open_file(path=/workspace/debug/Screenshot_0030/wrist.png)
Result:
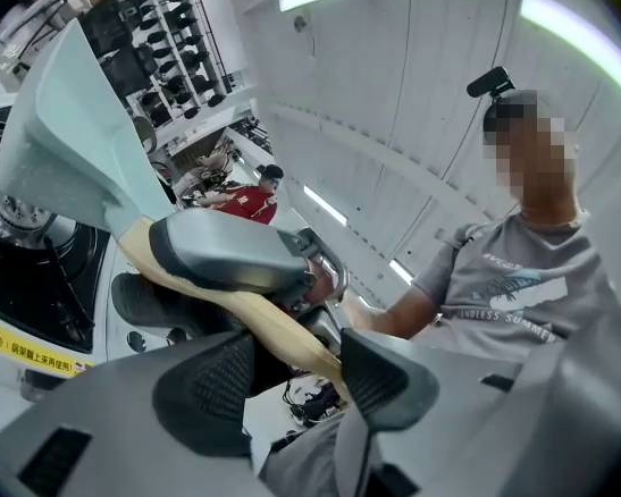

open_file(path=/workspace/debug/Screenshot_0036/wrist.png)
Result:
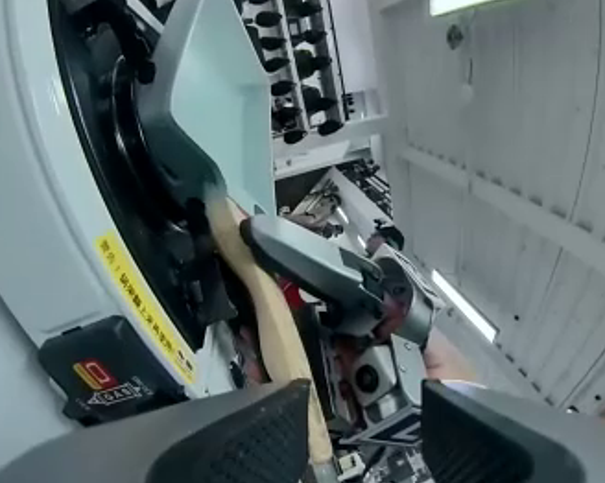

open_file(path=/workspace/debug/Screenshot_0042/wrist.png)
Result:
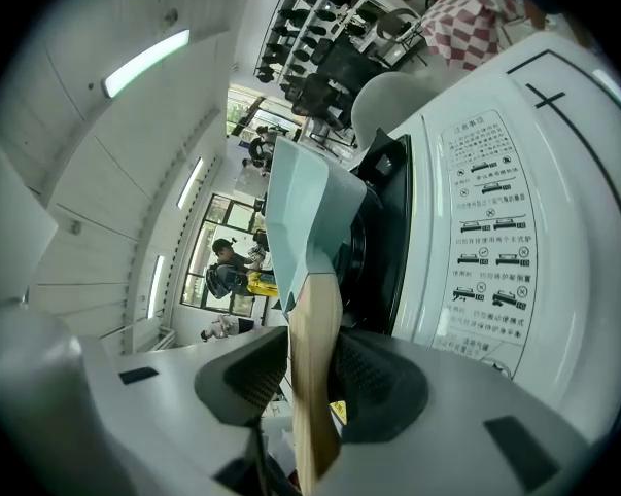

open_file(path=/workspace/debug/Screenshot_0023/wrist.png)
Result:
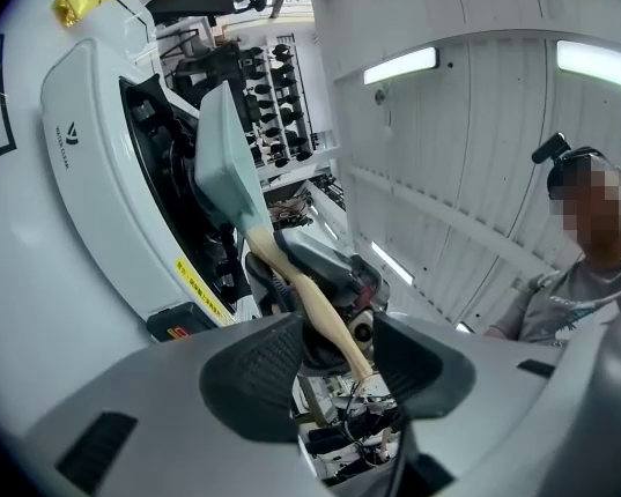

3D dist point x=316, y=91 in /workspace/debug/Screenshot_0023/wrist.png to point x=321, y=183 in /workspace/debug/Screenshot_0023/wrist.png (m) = 4.04
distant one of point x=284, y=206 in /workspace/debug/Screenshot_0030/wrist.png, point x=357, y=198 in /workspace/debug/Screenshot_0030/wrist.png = point x=284, y=206 in /workspace/debug/Screenshot_0030/wrist.png
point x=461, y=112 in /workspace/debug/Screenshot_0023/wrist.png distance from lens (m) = 1.04
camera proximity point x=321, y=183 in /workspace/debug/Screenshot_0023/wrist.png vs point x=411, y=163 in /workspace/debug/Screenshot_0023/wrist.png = point x=411, y=163 in /workspace/debug/Screenshot_0023/wrist.png
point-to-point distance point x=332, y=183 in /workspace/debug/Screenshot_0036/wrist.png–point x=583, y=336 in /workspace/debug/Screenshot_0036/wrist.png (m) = 5.47
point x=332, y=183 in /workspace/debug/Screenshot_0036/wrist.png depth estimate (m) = 6.30
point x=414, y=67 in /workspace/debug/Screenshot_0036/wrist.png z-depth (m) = 2.87
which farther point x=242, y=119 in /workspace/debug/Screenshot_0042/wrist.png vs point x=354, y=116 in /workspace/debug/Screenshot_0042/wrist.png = point x=242, y=119 in /workspace/debug/Screenshot_0042/wrist.png
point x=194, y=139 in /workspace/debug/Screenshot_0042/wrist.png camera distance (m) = 2.44
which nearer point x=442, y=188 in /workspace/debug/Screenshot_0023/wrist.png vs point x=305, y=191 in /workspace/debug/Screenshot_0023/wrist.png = point x=442, y=188 in /workspace/debug/Screenshot_0023/wrist.png
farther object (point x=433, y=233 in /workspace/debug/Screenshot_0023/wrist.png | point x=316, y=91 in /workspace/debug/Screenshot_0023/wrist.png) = point x=316, y=91 in /workspace/debug/Screenshot_0023/wrist.png
